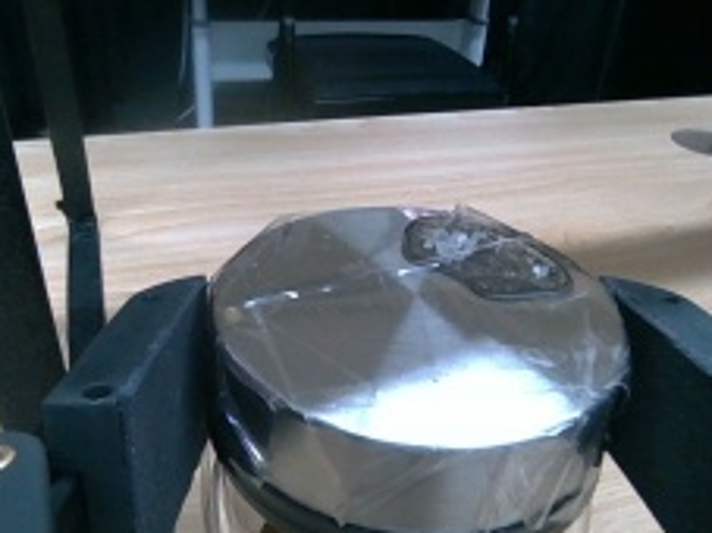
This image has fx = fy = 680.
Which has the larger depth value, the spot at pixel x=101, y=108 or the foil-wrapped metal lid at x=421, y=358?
the spot at pixel x=101, y=108
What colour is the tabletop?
The tabletop is a light wood brown.
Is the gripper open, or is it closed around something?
Closed around an object
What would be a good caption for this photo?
A robot gripper holds a container with a shiny metal lid above a wooden surface.
